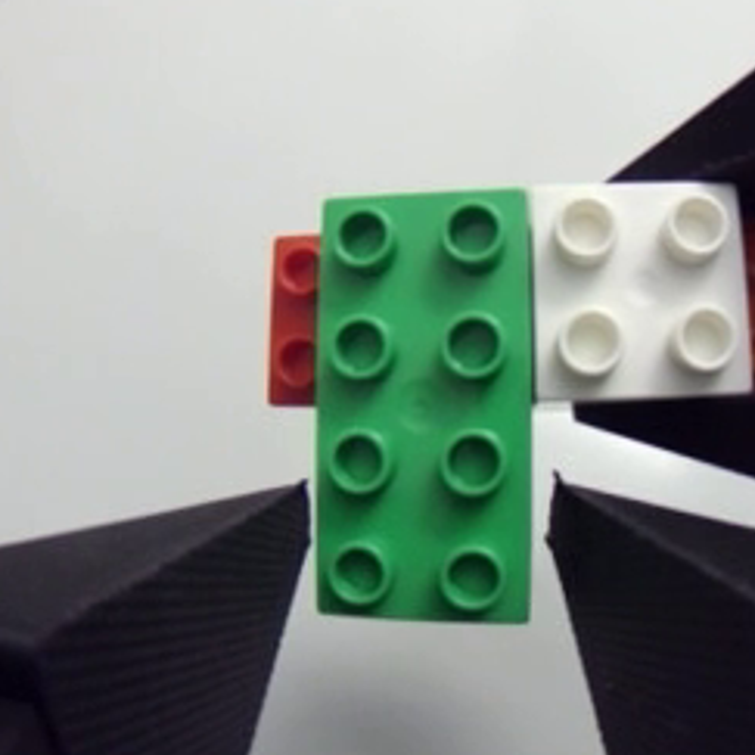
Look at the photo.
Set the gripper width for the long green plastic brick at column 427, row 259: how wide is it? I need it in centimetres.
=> 2.9 centimetres
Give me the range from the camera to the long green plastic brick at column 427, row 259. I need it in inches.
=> 3.9 inches
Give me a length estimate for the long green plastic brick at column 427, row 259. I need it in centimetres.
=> 5.9 centimetres
